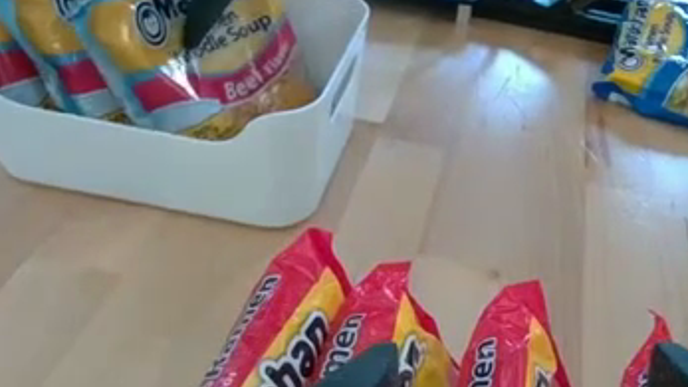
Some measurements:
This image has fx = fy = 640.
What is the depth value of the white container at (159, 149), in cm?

Approximately 35.4 cm.

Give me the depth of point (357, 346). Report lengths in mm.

Depth: 190 mm.

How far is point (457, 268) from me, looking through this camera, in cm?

Looks like 34.7 cm.

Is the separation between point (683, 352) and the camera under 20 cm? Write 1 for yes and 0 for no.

1

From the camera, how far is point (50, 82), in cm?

That's 35.4 cm.

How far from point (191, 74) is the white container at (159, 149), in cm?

I get 4.2 cm.

